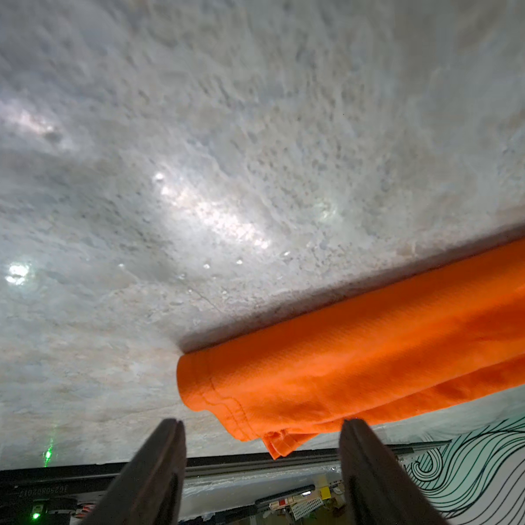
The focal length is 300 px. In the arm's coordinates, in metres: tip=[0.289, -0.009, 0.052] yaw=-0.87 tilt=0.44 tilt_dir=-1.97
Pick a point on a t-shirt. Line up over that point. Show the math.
T-shirt: at (417, 354)
Where the gripper would land: (241, 317)
Gap right in the picture ≈ 0.091 m
Gap up in the picture ≈ -0.043 m
Picture right, in the arm's axes = (cos(yaw), sin(yaw)) = (cos(-0.87), sin(-0.87)) = (0.645, -0.764)
Picture up, in the arm's axes = (-sin(yaw), cos(yaw)) = (0.764, 0.645)
Move = gap right · picture right + gap up · picture up = 0.091 · (0.645, -0.764) + (-0.043) · (0.764, 0.645) = (0.026, -0.097) m
New position = tip + move = (0.289, -0.009) + (0.026, -0.097) = (0.315, -0.106) m
Distance to move = √(0.026² + (-0.097)²) = 0.100 m
Lined up before moving (within 0.02 m)? 0.100 ≥ 0.02, so no
